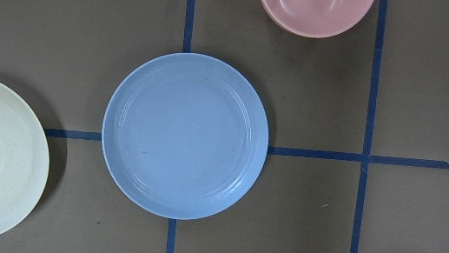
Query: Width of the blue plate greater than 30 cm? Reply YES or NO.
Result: NO.
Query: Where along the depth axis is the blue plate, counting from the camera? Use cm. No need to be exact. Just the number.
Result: 50
